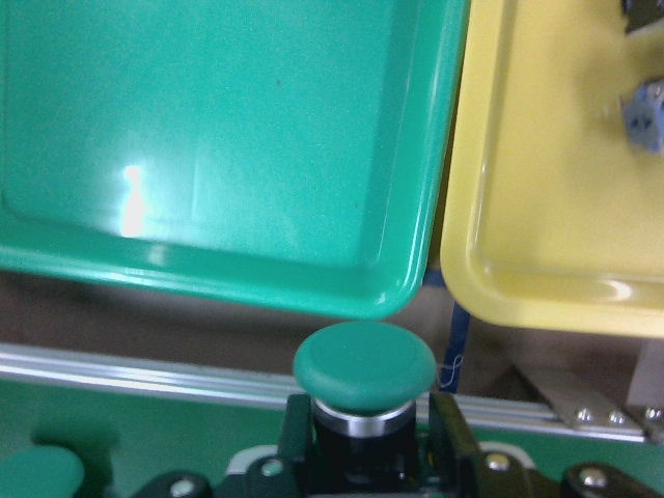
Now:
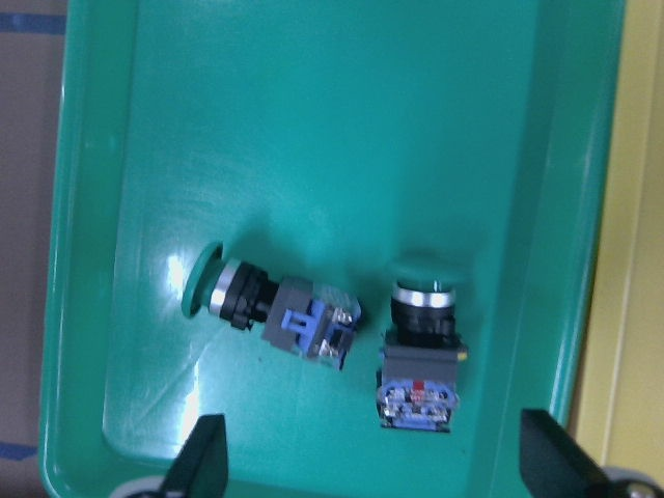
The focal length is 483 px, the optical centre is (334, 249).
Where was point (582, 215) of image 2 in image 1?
out of view
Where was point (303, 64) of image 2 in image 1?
out of view
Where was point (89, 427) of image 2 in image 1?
out of view
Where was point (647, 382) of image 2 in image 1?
[524, 132]
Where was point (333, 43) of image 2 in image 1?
out of view
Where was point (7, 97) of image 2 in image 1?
out of view
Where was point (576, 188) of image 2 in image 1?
out of view
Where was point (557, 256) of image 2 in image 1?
out of view
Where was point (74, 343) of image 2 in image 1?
out of view
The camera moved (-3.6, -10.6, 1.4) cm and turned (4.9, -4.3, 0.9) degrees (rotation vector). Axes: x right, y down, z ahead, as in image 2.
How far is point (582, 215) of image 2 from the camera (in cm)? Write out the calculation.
Match in image 1: out of view, so can't triangulate
Depth by eye: about 21.0 cm
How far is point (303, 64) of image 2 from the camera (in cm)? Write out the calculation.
Match in image 1: out of view, so can't triangulate
Depth by eye: about 23.5 cm
